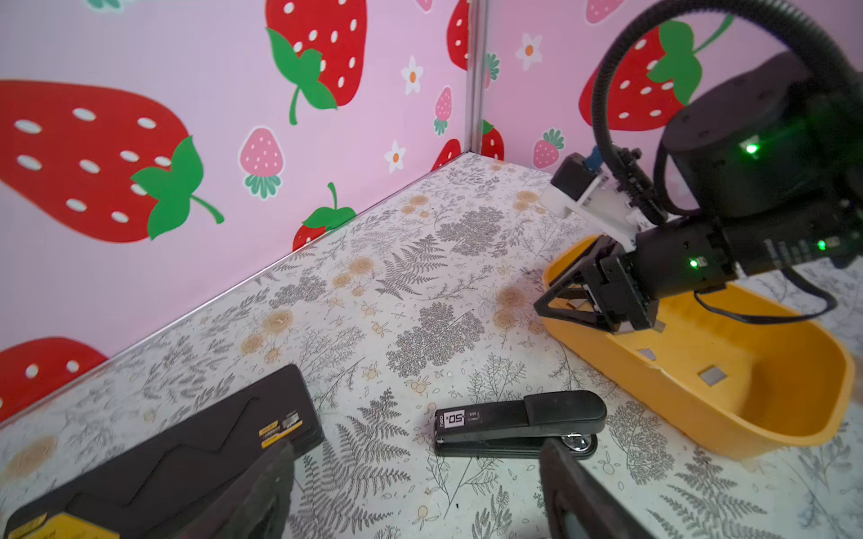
### In the photo, does the black case at [151, 489] lie right or left of the yellow tray at [768, 414]? Return JSON.
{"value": "left"}

### Are the gripper's fingertips right or left of the black stapler from this viewpoint? Return JSON.
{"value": "left"}

